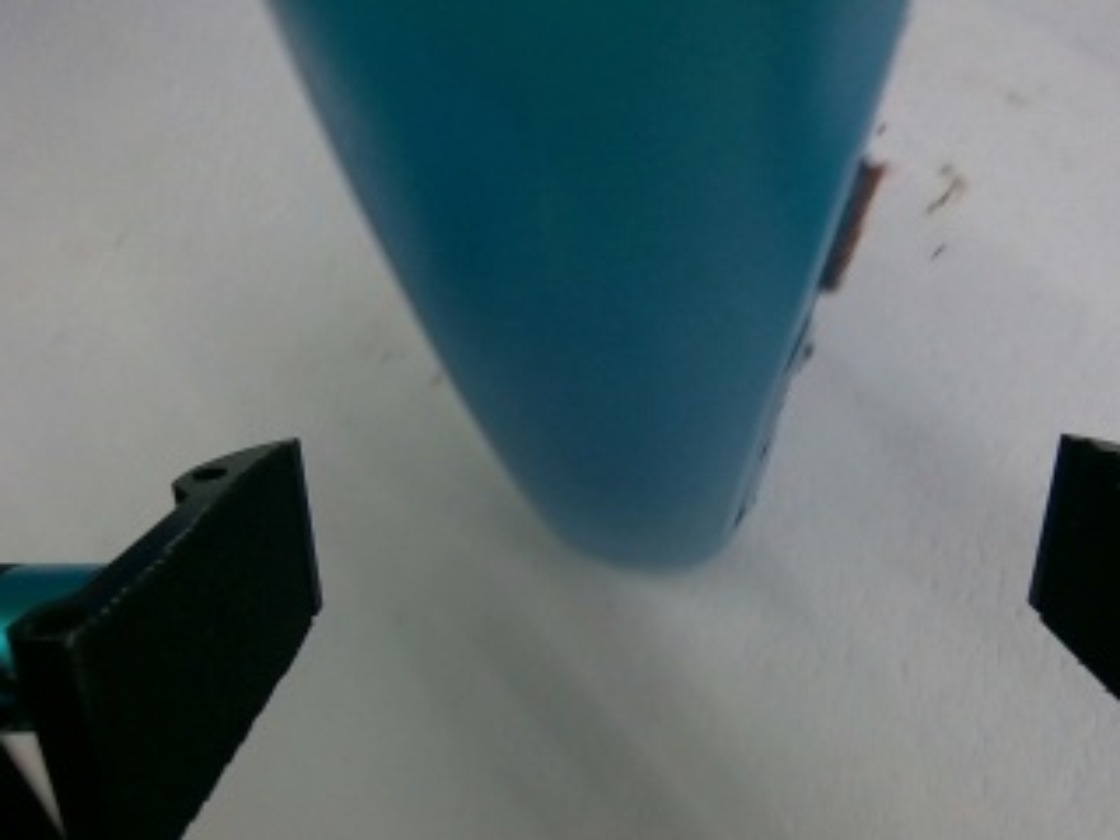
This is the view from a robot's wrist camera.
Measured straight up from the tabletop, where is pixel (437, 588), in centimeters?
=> 0.0 centimeters
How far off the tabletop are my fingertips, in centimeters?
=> 5.5 centimeters
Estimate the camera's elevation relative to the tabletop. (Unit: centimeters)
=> 16.3 centimeters
